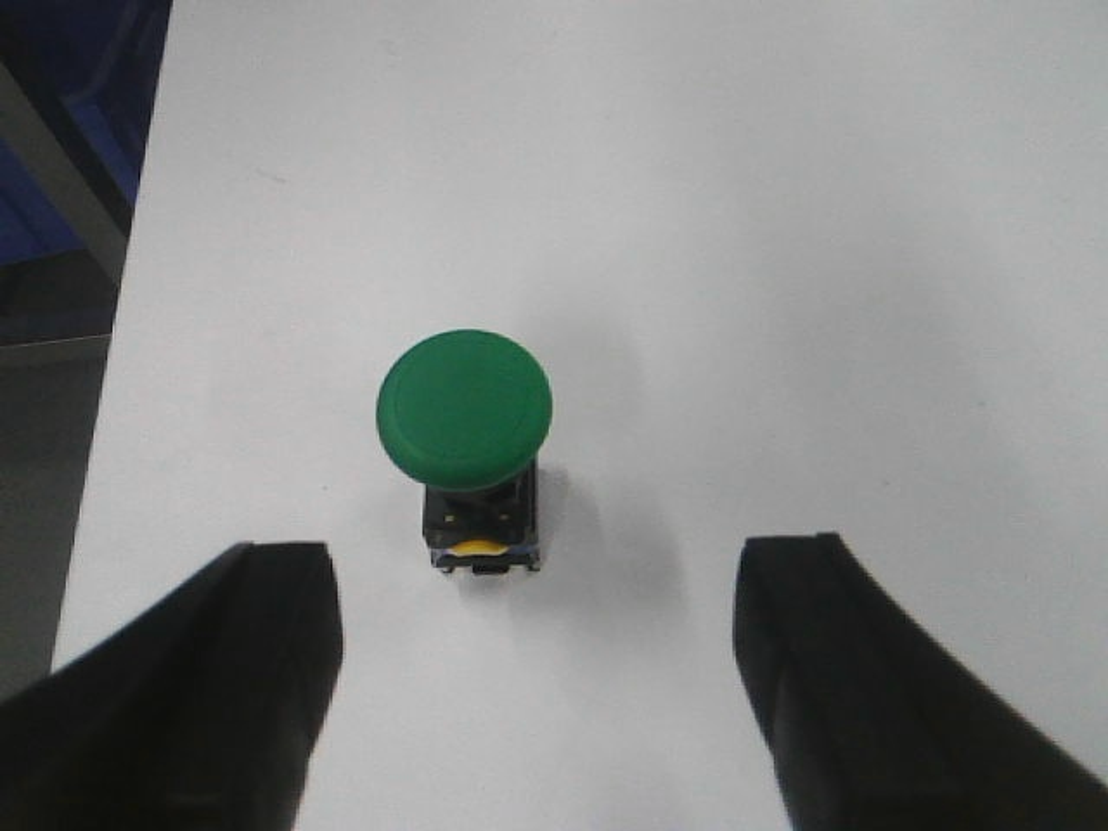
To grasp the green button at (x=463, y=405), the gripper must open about 3.7 cm.
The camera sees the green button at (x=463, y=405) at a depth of 18.4 cm.
